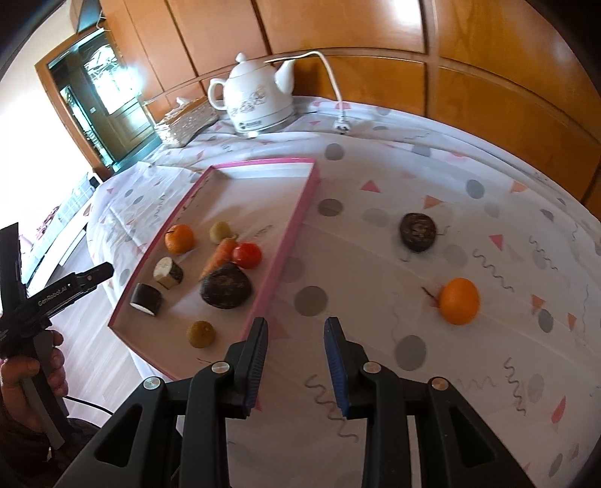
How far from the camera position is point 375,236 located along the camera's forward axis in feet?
0.78

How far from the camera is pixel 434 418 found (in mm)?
48

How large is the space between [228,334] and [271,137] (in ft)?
1.21

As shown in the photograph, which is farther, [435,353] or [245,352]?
[435,353]

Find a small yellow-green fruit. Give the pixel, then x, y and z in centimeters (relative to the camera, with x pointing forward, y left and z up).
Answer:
[202, 333], at (19.4, 8.7, -6.7)

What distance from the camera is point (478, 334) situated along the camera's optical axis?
157mm

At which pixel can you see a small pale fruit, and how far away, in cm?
(220, 230), 25.8 cm

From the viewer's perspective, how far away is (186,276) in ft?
0.84

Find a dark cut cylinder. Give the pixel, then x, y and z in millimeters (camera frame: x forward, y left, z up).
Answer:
[147,298], at (218, 166, -42)

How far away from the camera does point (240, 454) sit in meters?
0.14

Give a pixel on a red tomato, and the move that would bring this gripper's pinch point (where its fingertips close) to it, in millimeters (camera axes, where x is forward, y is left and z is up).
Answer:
(247, 255), offset (95, 49, 43)

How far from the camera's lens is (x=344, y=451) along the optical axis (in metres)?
0.13

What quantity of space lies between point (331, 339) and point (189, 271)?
0.22 meters

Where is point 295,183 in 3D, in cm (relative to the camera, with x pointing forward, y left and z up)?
(30.5, 0.0, 10.8)

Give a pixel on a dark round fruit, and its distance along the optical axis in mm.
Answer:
(418,226), 210 mm

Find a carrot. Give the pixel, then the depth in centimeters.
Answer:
[219, 256], 24.2 centimeters

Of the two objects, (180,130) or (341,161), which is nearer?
(341,161)

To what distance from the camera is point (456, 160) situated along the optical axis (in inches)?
9.73

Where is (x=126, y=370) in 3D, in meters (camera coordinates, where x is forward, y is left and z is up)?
(0.756, 0.772, -0.496)

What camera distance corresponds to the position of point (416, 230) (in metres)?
0.21

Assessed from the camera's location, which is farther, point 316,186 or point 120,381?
point 120,381

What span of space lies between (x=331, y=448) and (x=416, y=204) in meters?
0.28

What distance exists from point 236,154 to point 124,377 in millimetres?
1052
